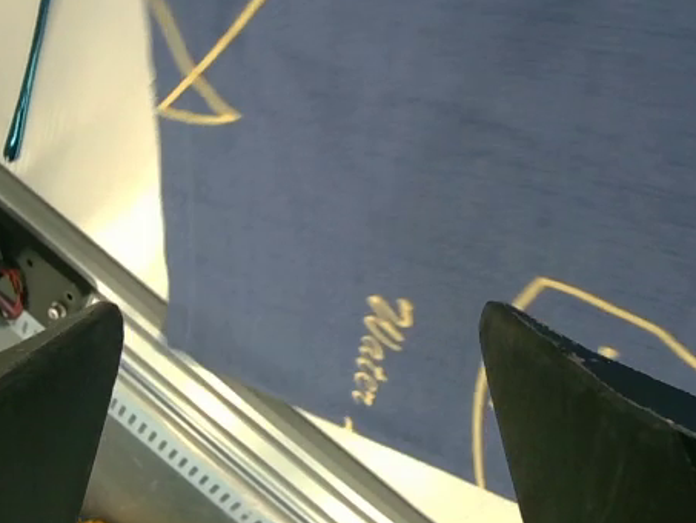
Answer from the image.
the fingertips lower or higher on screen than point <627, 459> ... Higher.
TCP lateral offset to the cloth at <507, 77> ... 8.4 cm right.
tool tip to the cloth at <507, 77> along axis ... 12.6 cm.
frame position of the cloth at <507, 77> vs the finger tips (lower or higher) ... Higher.
